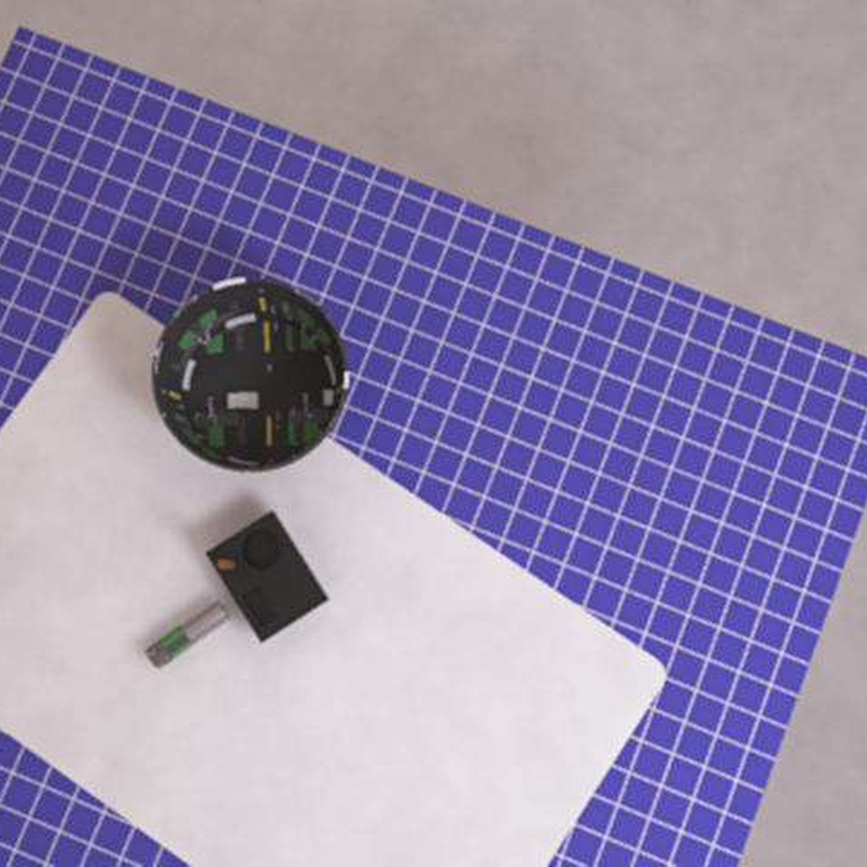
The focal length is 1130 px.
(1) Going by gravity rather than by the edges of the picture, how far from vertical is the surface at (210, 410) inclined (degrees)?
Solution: 90°.
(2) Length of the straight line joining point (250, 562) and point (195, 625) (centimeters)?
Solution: 6.1 centimetres.
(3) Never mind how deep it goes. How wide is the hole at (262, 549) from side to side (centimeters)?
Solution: 2.9 centimetres.
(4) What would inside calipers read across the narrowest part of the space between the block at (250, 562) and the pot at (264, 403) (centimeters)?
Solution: 3.0 centimetres.
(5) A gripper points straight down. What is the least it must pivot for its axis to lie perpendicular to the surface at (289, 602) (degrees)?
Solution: 0°.
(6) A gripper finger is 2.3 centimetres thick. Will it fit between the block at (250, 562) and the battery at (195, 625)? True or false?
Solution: False.
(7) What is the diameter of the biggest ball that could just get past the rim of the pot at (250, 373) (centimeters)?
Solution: 13.5 centimetres.
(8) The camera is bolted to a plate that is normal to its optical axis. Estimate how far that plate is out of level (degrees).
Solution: 8°.
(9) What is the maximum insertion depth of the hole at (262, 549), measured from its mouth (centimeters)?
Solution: 1.8 centimetres.
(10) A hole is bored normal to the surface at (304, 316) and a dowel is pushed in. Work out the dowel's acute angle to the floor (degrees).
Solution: 9°.
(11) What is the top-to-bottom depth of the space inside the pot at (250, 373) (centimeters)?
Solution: 7.5 centimetres.
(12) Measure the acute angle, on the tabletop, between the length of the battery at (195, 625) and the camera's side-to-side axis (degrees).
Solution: 36°.
